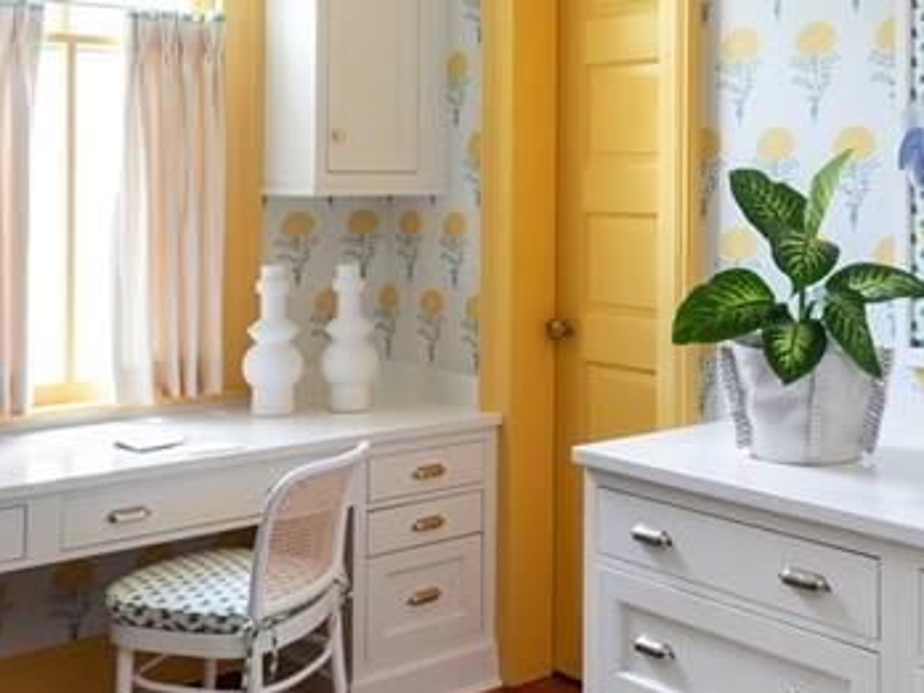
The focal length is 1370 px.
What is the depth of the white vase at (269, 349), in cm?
352.9
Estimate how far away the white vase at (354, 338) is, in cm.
363.1
